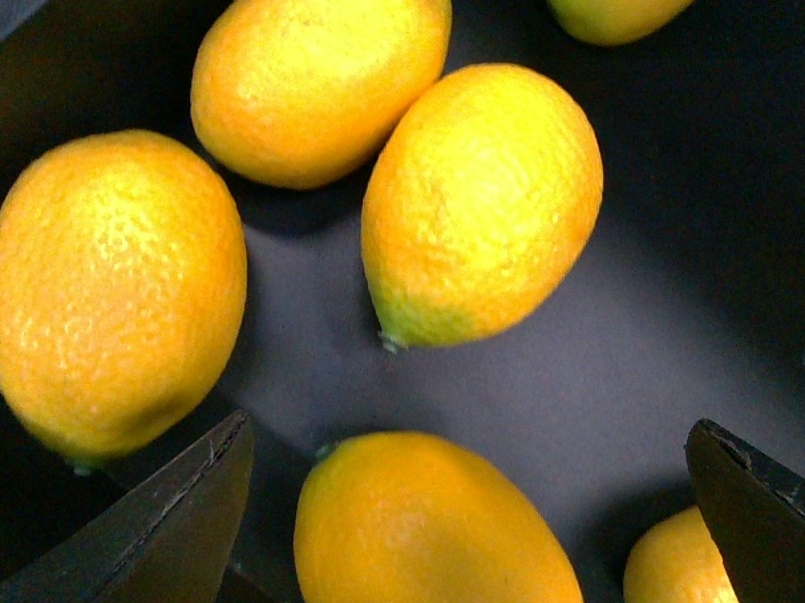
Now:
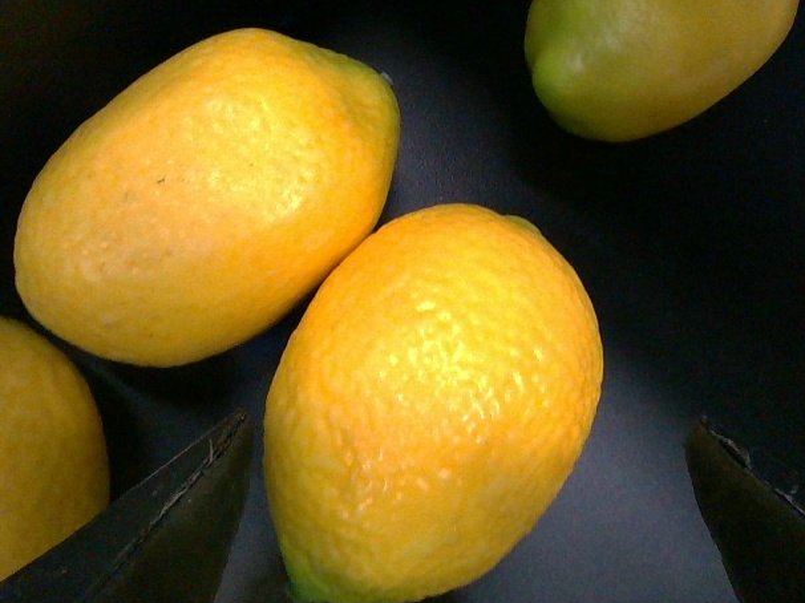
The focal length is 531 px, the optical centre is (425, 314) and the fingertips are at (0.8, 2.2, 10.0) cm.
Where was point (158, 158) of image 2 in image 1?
[303, 8]
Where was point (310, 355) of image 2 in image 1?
[404, 145]
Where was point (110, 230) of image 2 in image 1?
[271, 55]
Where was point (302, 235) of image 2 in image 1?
[394, 71]
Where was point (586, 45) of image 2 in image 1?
out of view
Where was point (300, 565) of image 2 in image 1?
[394, 297]
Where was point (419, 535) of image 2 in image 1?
[483, 256]
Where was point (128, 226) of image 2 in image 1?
[283, 52]
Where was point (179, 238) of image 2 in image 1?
[316, 62]
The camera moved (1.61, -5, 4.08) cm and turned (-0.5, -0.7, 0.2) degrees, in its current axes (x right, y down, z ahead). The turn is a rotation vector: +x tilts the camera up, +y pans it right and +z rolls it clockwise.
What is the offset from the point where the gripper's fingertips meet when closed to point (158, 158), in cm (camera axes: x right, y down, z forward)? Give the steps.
In image 1: (303, 8)
Lens distortion: small
Corrected for the turn = (303, 8) rotated by (0.5, 0.7, -0.2) degrees = (308, 3)
Disparity in y = 3 - 158 = -155 px
Pixels from centre = 3 - 314 = -311 px
Depth = (focal length * move down - pixels from centre * move ahead) / disparity = (531 * (-5) - (-311) * 4.08) / (-155) = (-2655 - (-1268.88)) / (-155) = -1386.12 / (-155) = 8.9 cm
Right of the camera = (x - centre x) * depth / focal length = (158 - 425) * 8.9 / 531 = -4.5 cm
Down from the camera = (y - centre y) * depth / focal length = (158 - 314) * 8.9 / 531 = -2.6 cm
From the fingertips = (right, down, depth) - fingertips = (-4.5, -2.6, 8.9) - (0.8, 2.2, 10.0) = (-5.3, -4.8, -1.1) cm
Between the fingers? no
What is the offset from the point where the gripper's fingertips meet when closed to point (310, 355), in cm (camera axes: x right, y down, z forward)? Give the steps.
In image 1: (404, 145)
Lens distortion: small
Corrected for the turn = (404, 145) rotated by (0.5, 0.7, -0.2) degrees = (410, 140)
Disparity in y = 140 - 355 = -215 px
Pixels from centre = 140 - 314 = -174 px
Depth = (focal length * move down - pixels from centre * move ahead) / disparity = (531 * (-5) - (-174) * 4.08) / (-215) = (-2655 - (-709.92)) / (-215) = -1945.08 / (-215) = 9.0 cm
Right of the camera = (x - centre x) * depth / focal length = (310 - 425) * 9.0 / 531 = -1.9 cm
Down from the camera = (y - centre y) * depth / focal length = (355 - 314) * 9.0 / 531 = 0.7 cm
From the fingertips = (right, down, depth) - fingertips = (-1.9, 0.7, 9.0) - (0.8, 2.2, 10.0) = (-2.7, -1.5, -1.0) cm
Between the fingers? maybe
